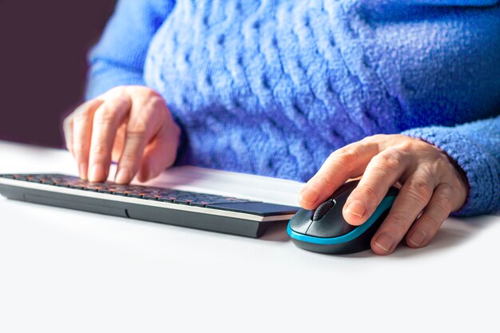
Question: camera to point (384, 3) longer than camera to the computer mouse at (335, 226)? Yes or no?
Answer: yes

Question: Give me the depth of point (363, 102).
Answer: About 816 millimetres.

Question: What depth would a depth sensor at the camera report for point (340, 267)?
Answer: 576 millimetres, roughly.

